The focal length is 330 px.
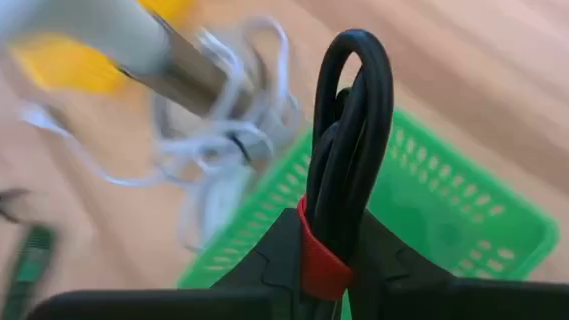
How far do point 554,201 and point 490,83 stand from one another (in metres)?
0.08

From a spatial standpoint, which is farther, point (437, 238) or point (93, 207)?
point (93, 207)

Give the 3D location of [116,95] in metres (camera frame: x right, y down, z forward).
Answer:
(-0.154, -0.059, 0.298)

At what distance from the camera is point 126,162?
28.0 centimetres

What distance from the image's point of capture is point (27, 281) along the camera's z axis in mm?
276

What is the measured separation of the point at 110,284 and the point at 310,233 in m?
0.24

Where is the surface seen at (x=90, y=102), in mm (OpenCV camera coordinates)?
(-184, -54, 309)

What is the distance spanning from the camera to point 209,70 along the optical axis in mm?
224

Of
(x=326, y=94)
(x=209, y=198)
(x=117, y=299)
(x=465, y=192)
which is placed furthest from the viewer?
(x=209, y=198)

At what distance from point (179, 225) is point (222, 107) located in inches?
4.09

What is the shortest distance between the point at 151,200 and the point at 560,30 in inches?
11.90

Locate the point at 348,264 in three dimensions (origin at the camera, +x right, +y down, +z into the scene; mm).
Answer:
(17, 27, 83)

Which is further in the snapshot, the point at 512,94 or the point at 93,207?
the point at 93,207

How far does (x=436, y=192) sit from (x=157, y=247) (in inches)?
8.10

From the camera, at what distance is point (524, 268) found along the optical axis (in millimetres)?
132

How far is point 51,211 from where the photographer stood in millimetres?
299

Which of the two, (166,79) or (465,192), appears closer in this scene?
(465,192)

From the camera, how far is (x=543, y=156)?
0.18 m

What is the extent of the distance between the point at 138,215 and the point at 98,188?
0.05 meters

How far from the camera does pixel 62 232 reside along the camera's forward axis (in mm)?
290

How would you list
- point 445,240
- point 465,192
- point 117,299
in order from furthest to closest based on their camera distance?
point 445,240 → point 465,192 → point 117,299

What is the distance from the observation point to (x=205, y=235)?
0.21 m

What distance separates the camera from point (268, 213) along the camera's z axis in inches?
7.58
